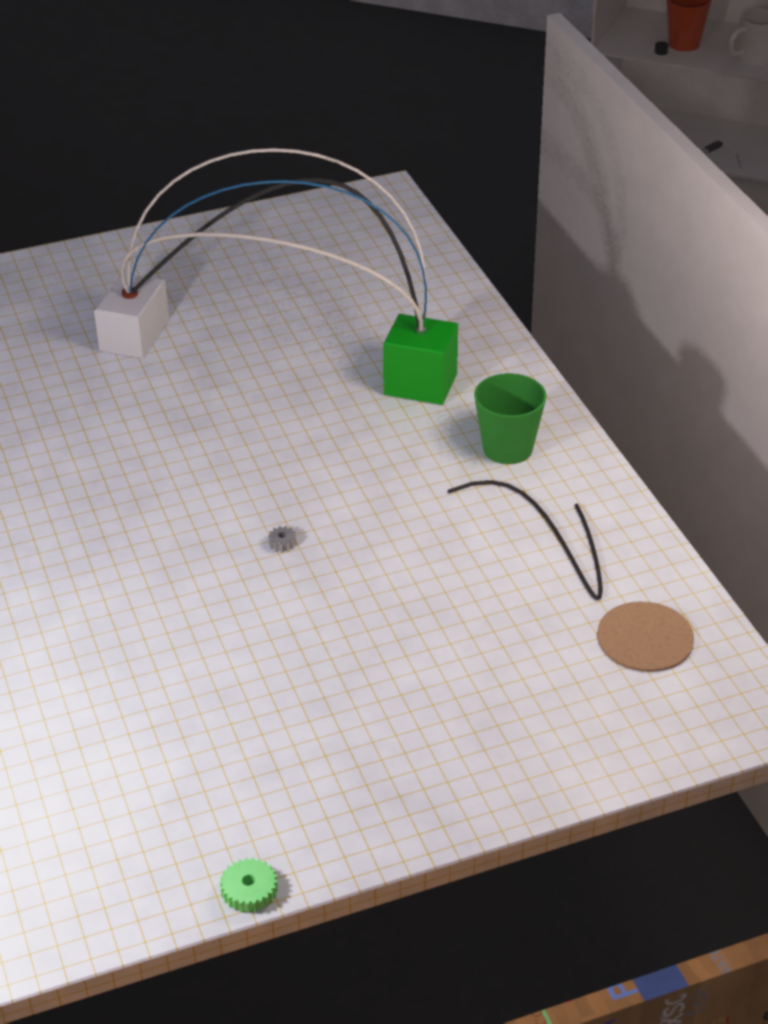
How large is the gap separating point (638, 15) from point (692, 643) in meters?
2.034

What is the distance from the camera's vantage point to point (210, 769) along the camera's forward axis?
1803 mm

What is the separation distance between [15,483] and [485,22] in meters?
2.759

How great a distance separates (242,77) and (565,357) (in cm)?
177.9

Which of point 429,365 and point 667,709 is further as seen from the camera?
point 429,365

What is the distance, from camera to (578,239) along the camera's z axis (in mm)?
2703

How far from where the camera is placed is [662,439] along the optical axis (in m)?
2.593

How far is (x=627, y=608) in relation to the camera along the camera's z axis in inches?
77.33

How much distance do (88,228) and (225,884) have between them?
2395 millimetres

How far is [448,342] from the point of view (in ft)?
7.252

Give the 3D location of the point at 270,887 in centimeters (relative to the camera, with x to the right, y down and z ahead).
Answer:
(-10.5, 34.7, 167.5)

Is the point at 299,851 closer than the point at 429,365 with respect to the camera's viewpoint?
Yes

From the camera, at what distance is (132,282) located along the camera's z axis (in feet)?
7.549

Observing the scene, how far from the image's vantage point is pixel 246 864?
5.563 feet

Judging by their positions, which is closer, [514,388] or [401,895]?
[401,895]

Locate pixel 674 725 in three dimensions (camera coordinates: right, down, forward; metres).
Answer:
(0.295, 0.217, 1.840)

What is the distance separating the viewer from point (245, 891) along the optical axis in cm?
167.2

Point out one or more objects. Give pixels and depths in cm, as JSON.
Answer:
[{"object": "gear", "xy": [282, 539], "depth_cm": 204.2}, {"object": "coaster", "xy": [645, 636], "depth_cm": 193.1}]
